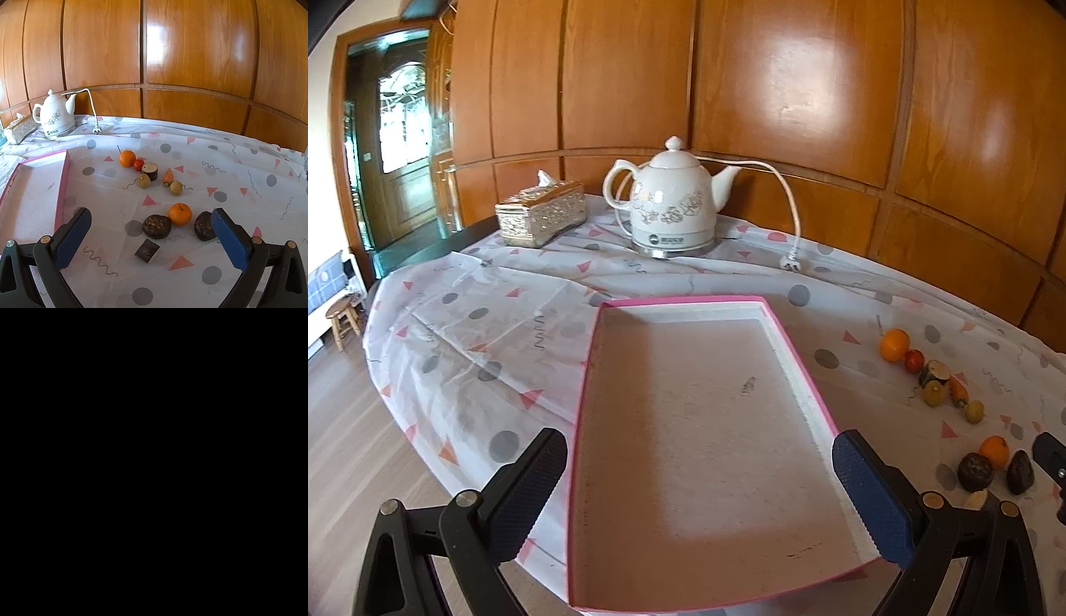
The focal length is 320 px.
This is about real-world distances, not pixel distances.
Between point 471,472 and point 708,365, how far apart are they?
0.252 metres

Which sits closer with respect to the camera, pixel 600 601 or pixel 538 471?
pixel 538 471

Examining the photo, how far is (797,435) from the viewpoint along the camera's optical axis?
238mm

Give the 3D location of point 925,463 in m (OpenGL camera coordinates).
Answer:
(0.221, -0.139, -0.207)

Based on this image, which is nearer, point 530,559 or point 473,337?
point 530,559

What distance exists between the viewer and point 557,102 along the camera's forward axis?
0.661m

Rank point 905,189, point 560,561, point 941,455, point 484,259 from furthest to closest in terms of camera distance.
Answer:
1. point 484,259
2. point 905,189
3. point 941,455
4. point 560,561

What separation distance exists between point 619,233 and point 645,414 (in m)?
0.443

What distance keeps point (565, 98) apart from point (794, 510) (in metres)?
0.914

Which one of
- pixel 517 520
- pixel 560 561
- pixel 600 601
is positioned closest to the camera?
pixel 517 520

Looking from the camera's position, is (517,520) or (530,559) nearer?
(517,520)

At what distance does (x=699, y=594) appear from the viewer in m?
0.133

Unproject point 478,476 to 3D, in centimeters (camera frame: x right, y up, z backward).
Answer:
(-18.3, -13.9, -20.3)

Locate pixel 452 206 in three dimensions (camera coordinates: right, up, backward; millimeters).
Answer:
(-1134, 519, -1184)

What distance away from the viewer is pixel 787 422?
251mm

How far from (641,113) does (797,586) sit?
0.774 m

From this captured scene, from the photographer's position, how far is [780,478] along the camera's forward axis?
0.674 feet

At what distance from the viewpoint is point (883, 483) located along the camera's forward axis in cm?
6.5

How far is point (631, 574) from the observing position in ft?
0.468

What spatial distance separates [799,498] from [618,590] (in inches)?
5.53

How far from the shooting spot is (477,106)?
796 mm

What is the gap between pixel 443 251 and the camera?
598 mm

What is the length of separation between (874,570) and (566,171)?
0.955 meters
